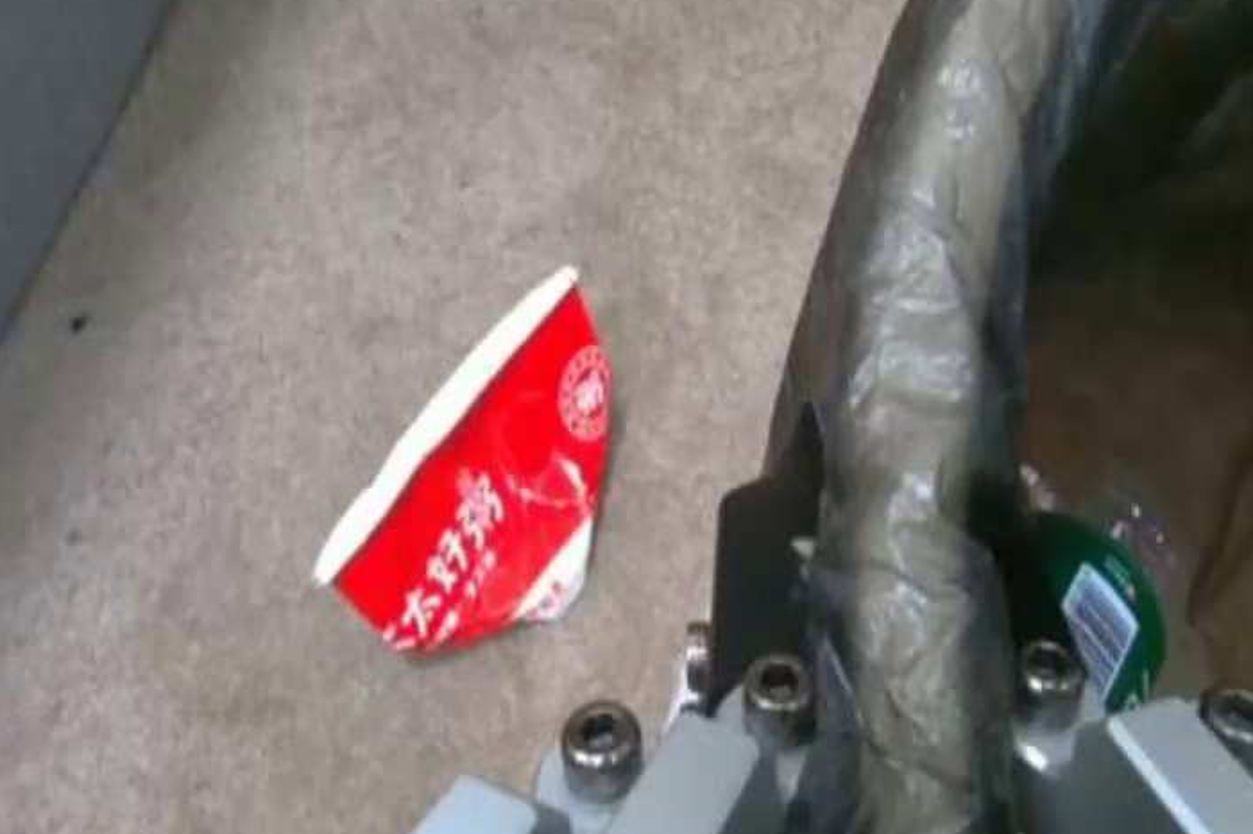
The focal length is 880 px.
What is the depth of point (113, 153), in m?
0.58
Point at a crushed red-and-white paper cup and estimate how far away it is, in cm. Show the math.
Location: (464, 543)
Edges: (423, 411), (590, 541)
Size in the image = sqrt((590 - 423)**2 + (541 - 411)**2) = 212 px
Physical size ~ 9.9 cm
Distance from the camera = focal length * physical size / size in the image = 880 * 9.9 / 212 = 41.1 cm
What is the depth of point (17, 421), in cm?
48.4
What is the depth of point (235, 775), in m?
0.41
